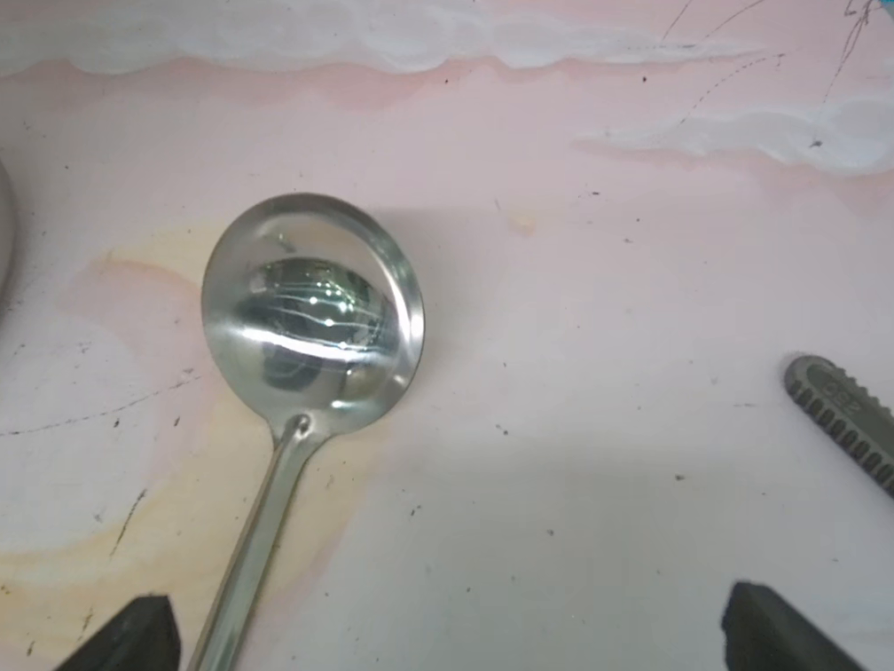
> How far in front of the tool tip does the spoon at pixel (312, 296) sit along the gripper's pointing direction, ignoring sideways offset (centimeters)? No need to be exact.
10 cm or so.
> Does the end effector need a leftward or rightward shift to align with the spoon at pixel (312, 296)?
Should be left.
